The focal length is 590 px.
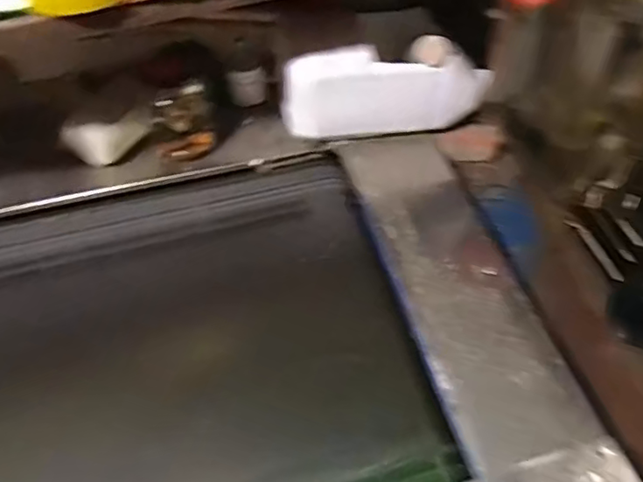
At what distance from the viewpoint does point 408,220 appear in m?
0.727

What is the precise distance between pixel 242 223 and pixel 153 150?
184 millimetres

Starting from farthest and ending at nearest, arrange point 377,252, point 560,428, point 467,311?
point 377,252 > point 467,311 > point 560,428

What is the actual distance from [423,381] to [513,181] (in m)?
0.377

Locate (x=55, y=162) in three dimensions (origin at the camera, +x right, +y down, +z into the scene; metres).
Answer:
(-0.408, -0.124, 0.970)

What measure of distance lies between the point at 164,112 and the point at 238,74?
0.135m

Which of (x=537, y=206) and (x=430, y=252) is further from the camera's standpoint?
(x=537, y=206)

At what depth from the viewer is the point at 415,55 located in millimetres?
758

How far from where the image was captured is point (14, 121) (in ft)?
3.031

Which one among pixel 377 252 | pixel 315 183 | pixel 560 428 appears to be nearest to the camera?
pixel 560 428

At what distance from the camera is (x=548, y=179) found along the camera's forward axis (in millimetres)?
802

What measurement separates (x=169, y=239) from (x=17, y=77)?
387 mm

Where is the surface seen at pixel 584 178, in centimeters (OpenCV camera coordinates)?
(36.1, -8.6, 76.6)

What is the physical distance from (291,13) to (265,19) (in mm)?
38

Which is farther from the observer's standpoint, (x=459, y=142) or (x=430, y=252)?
(x=459, y=142)

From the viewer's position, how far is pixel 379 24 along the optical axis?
0.867 meters

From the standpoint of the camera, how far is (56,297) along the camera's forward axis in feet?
2.265

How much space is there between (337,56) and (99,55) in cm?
40.2

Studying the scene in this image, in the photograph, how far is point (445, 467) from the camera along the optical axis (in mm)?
537

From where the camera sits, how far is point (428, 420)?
0.565m

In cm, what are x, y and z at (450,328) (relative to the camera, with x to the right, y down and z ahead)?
(13.8, 9.2, 61.1)

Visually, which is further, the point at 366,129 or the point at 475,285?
the point at 366,129

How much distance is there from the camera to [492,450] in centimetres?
52.7
